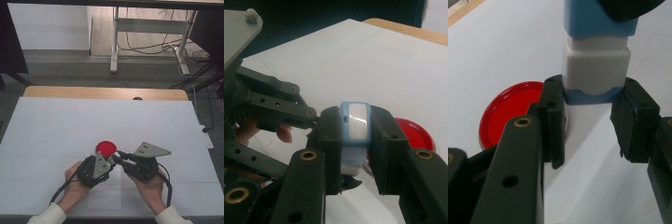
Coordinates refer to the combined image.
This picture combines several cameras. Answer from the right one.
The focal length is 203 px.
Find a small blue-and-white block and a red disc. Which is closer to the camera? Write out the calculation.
Small blue-and-white block: pixel (596, 60), depth ~ 9.0 cm
Red disc: pixel (507, 109), depth ~ 18.3 cm
Comparison: 9.0 < 18.3
Answer: small blue-and-white block
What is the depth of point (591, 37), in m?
0.085
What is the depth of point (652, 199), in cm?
12.7
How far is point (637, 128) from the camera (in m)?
0.085
